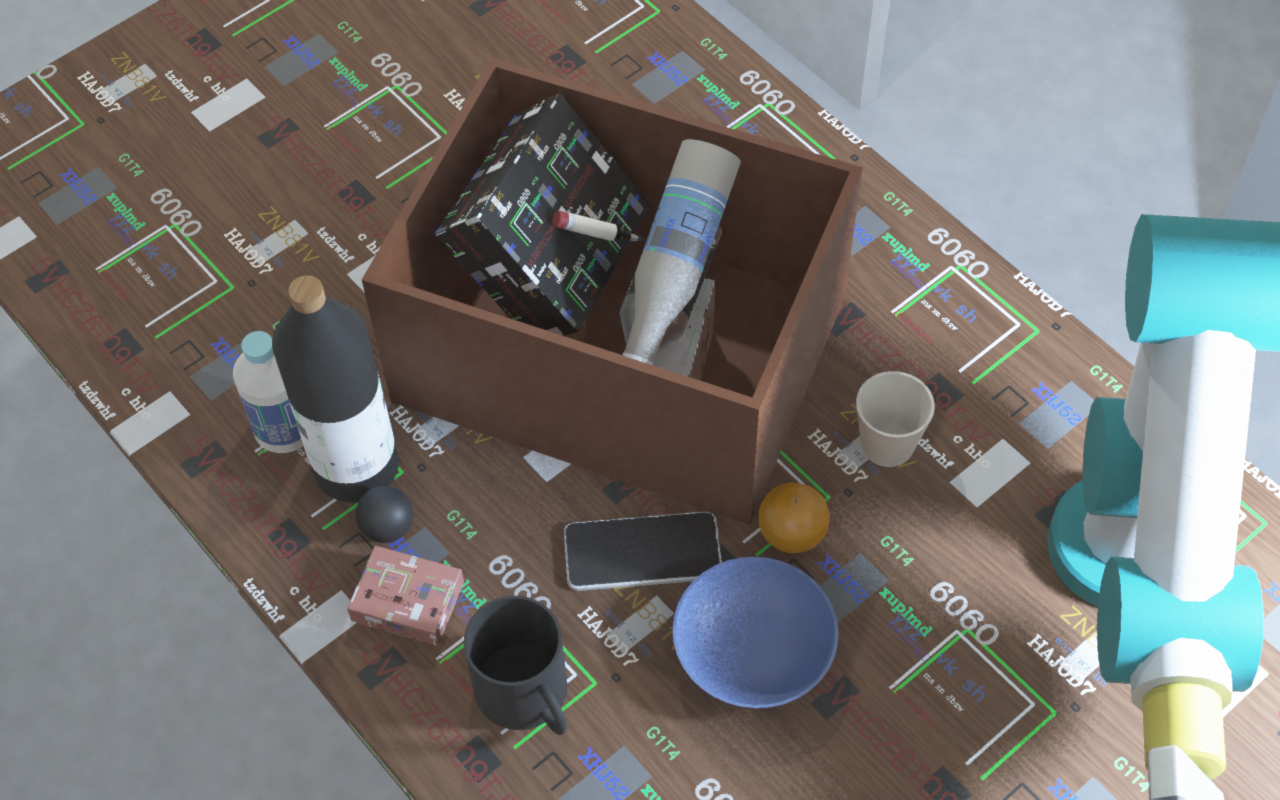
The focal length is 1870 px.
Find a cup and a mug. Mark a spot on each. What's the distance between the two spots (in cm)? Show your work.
Cup: pixel (893, 416), depth ≈ 192.4 cm
Mug: pixel (517, 655), depth ≈ 179.9 cm
Gap across the image ≈ 44.2 cm
Depth gap = 192.4 - 179.9 = 12.5 cm
Total distance = √(gap across the image² + depth gap²) = √(44.2² + 12.5²) = 45.9 cm
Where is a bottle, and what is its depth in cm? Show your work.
Location: (679, 242)
Edge pixels: (638, 359), (713, 145)
Span in pixels = √((713 - 638)² + (359 - 145)²) = 227 px
Real span ≈ 21.7 cm
Distance from the camera = focal length · real span / span in pixels = 1870 · 21.7 / 227 = 178.8 cm
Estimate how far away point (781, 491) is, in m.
1.827
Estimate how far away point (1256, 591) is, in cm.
157.4
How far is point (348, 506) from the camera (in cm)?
189.3
